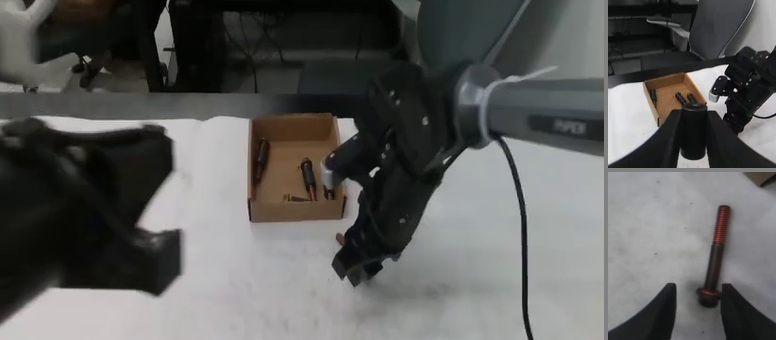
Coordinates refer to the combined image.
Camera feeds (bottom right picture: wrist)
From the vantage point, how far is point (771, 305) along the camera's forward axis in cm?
13.3

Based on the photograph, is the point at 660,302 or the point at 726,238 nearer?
the point at 660,302

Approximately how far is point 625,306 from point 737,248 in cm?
10.3

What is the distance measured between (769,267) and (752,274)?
0.01 metres

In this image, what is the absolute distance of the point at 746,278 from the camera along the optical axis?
133mm

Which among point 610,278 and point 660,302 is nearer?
point 660,302

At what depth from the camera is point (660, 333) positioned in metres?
0.08

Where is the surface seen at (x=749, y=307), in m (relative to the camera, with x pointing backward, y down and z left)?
(-0.086, 0.026, -0.029)

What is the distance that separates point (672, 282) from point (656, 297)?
0.148 ft

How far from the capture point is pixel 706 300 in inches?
5.10

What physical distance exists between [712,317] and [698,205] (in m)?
0.09

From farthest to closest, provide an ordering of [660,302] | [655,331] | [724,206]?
[724,206] > [660,302] > [655,331]

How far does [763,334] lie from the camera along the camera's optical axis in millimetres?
64

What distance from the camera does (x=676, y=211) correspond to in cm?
13.2

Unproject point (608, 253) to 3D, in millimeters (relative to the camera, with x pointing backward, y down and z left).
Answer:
(-144, -3, 68)

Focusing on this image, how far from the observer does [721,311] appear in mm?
116

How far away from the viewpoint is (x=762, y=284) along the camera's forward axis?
13.2 centimetres
